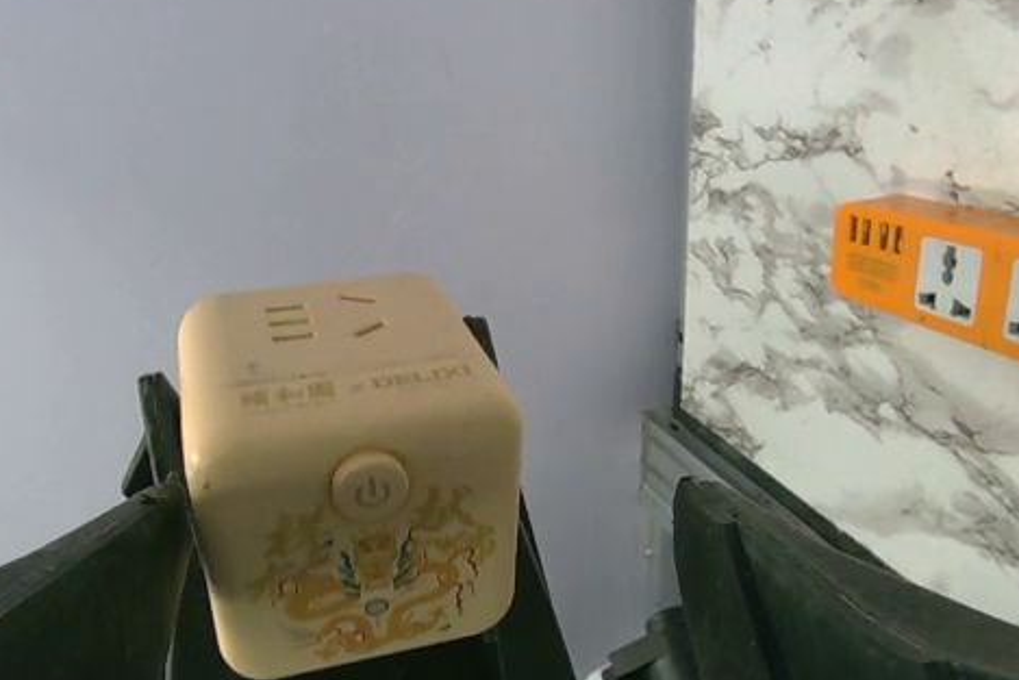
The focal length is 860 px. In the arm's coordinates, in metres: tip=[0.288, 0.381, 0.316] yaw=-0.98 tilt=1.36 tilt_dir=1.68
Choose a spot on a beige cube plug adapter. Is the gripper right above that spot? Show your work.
Beige cube plug adapter: pixel (355, 422)
Spot straight below the gripper: (435, 502)
Offset right in the image ≈ 0.004 m
Offset up in the image ≈ 0.018 m
Image right, in the arm's axes = (cos(yaw), sin(yaw)) = (cos(-0.98), sin(-0.98)) = (0.557, -0.830)
Image up, in the arm's axes = (-sin(yaw), cos(yaw)) = (0.830, 0.557)
Move = offset right × image right + offset up × image up = 0.004 × (0.557, -0.830) + 0.018 × (0.830, 0.557) = (0.017, 0.007) m
Goal = tip + move = (0.288, 0.381) + (0.017, 0.007) = (0.305, 0.388) m
Length of the move = √(0.017² + 0.007²) = 0.018 m
Lined up (within 0.02 m)? 0.018 < 0.02, so yes
